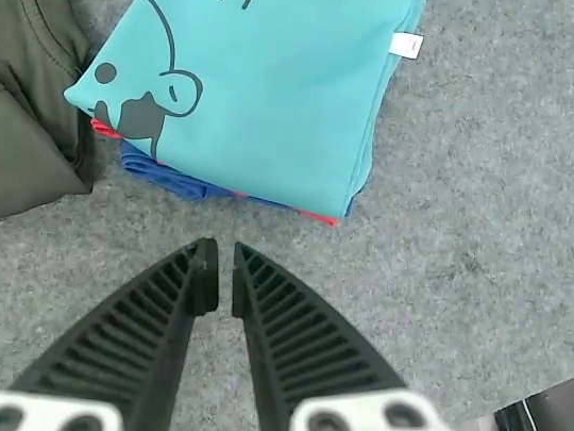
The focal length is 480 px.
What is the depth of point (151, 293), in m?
0.111
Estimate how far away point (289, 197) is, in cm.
23.5
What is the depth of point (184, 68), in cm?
23.5
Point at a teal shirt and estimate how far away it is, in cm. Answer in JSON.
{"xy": [264, 69], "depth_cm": 23.7}
